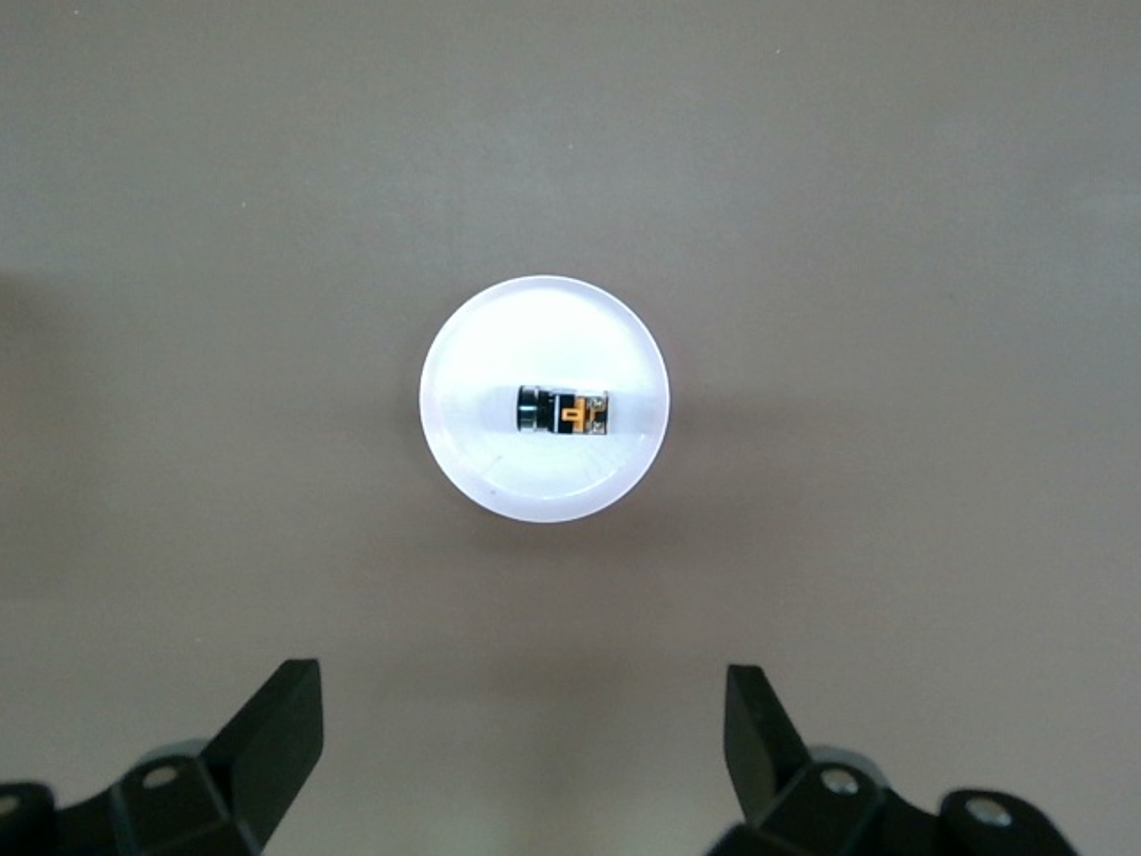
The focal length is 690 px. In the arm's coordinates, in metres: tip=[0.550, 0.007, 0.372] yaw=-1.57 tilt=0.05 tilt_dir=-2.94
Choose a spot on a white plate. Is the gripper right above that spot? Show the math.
White plate: pixel (532, 330)
Where the gripper would land: (550, 434)
Gap right in the image: about -0.013 m
Gap up in the image: about 0.074 m
Image right, in the arm's axes = (cos(yaw), sin(yaw)) = (cos(-1.57), sin(-1.57)) = (0.001, -1.000)
Image up, in the arm's axes = (-sin(yaw), cos(yaw)) = (1.000, 0.001)
Move = gap right * image right + gap up * image up = -0.013 * (0.001, -1.000) + 0.074 * (1.000, 0.001) = (0.074, 0.013) m
Goal = tip + move = (0.550, 0.007) + (0.074, 0.013) = (0.624, 0.020) m
Length of the move = sqrt(0.074^2 + 0.013^2) = 0.075 m
Lined up (within 0.02 m)? 0.075 >= 0.02, so no
